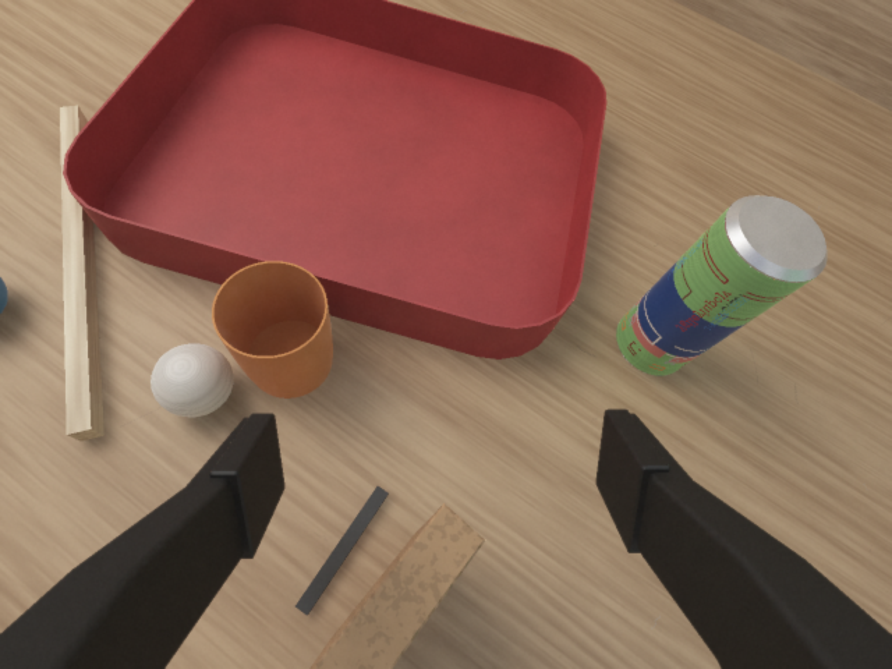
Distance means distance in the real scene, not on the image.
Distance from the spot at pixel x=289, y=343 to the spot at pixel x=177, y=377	2.8 inches
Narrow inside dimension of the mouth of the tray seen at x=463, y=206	10.9 inches
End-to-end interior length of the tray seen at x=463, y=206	13.3 inches
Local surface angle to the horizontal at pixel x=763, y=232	0 deg
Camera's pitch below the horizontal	63 deg
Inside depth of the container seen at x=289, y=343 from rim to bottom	2.6 inches
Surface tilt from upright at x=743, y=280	0 deg
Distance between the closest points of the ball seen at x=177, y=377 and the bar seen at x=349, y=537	4.0 inches
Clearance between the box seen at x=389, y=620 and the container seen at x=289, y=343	4.1 inches
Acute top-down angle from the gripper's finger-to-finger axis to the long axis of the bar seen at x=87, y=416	72 deg
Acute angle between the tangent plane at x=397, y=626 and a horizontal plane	0 deg
